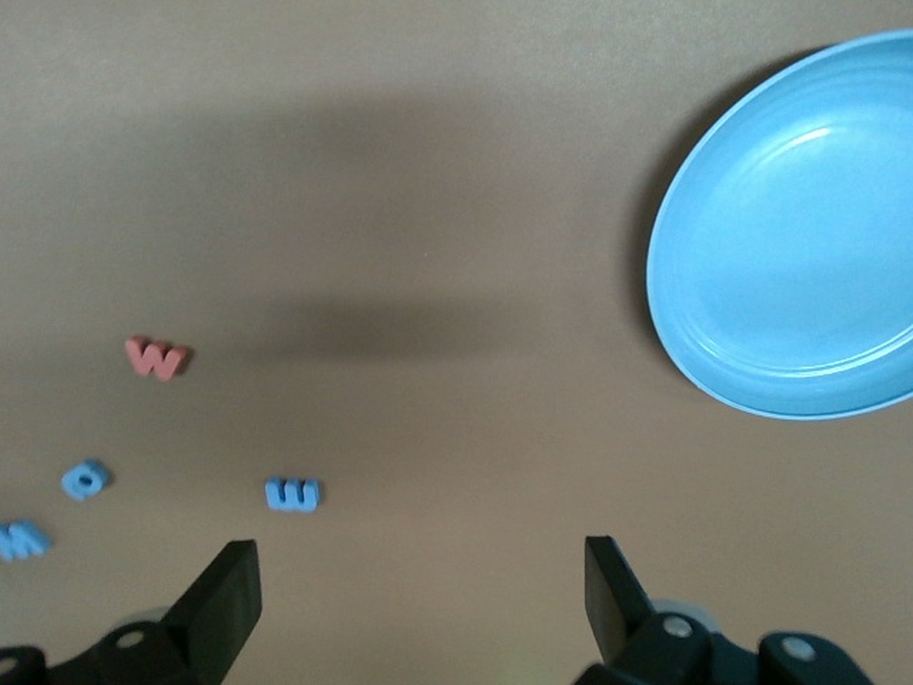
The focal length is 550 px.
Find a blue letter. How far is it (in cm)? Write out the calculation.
Location: (294, 493)
Opposite edges: (265, 494), (320, 496)
Size in pixels = sqrt((320 - 265)^2 + (496 - 494)^2) = 55 px
Actual size ≈ 4.0 cm
Distance from the camera = focal length * actual size / size in pixels = 550 * 4.0 / 55 = 40.0 cm
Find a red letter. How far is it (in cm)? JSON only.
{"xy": [156, 357], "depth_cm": 34.8}
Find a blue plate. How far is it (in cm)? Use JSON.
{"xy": [792, 243], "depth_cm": 29.1}
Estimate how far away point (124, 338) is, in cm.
35.3
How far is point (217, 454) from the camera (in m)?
0.39
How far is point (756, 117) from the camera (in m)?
0.26
